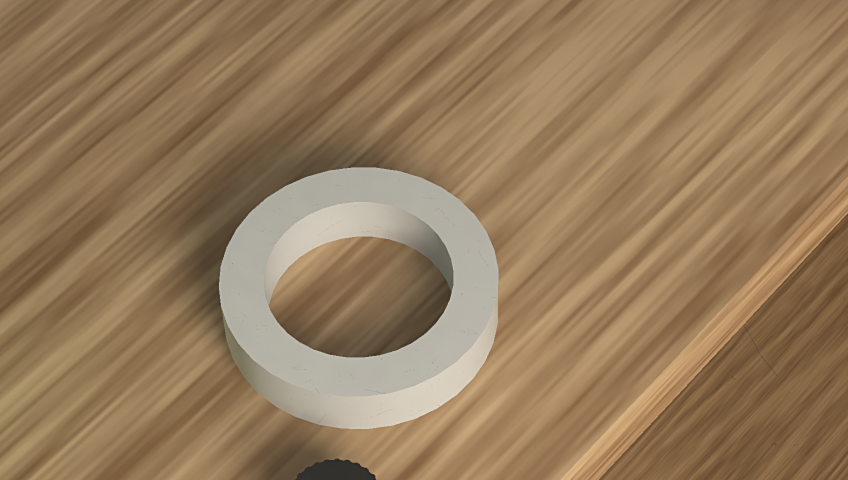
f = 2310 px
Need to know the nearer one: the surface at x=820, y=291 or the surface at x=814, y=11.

the surface at x=814, y=11

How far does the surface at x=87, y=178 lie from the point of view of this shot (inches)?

~38.8 inches

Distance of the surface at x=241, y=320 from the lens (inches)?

~35.9 inches

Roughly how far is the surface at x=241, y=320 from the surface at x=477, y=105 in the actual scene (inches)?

~6.3 inches

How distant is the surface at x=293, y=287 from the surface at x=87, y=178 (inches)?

~4.2 inches

